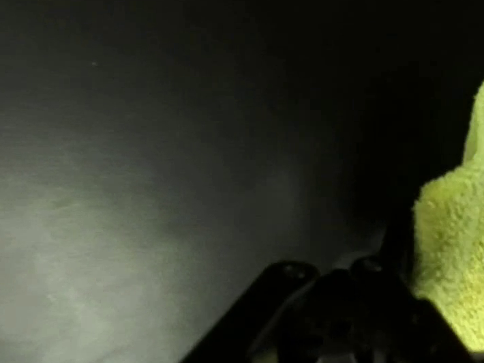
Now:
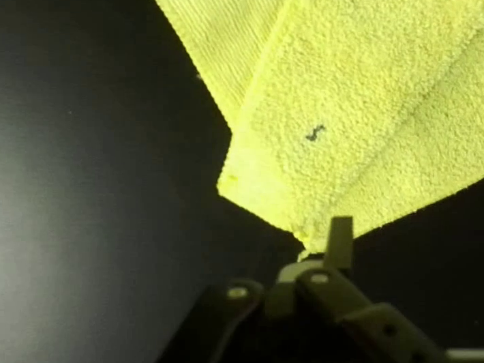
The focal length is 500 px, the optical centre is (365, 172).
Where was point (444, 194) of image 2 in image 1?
out of view
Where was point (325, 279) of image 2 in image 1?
on the gripper
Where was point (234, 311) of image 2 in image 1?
on the gripper
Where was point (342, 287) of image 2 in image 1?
on the gripper
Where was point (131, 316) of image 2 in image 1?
out of view
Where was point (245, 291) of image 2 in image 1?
on the gripper
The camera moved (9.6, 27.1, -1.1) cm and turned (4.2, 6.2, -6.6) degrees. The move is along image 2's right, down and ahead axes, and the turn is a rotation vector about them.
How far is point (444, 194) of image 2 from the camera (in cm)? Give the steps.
Same point in image 1: out of view, so can't triangulate
Depth by eye ≈ 24.9 cm
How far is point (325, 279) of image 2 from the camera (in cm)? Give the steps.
Same point in image 1: it moves with the camera, so can't triangulate
Depth by eye ≈ 12.0 cm
